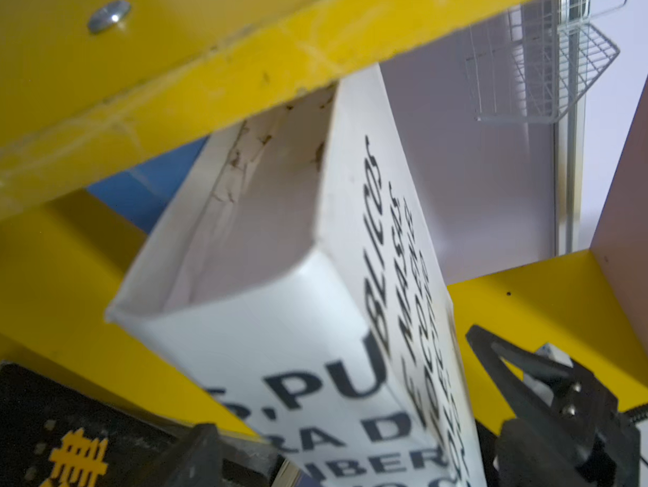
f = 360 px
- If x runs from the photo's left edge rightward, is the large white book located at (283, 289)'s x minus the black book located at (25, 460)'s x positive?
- yes
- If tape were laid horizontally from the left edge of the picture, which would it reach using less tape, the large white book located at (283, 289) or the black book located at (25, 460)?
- the black book
